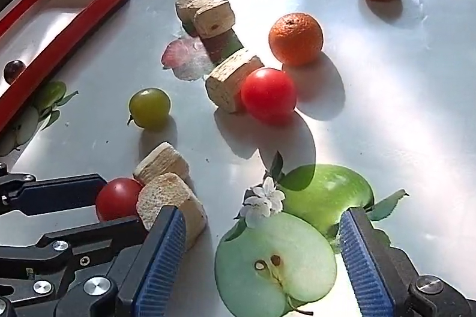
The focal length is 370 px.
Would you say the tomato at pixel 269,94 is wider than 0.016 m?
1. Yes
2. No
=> 1
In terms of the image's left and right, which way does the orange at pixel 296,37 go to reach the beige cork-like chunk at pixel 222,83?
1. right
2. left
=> 2
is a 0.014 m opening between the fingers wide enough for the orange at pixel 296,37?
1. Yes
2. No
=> 2
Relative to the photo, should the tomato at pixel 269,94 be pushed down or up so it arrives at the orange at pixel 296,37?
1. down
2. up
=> 2
